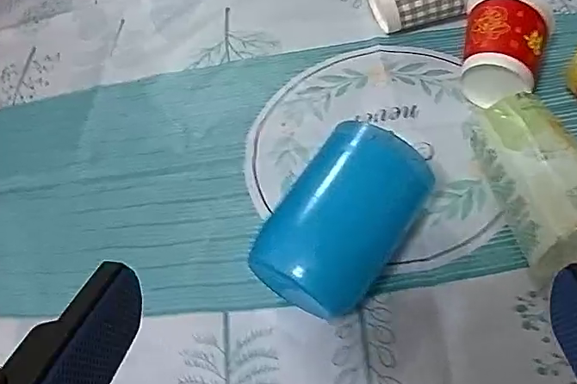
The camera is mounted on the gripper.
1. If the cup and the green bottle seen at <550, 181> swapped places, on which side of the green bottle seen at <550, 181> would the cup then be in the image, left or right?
Right
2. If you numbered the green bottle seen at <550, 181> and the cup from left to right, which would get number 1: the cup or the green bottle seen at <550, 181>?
The cup
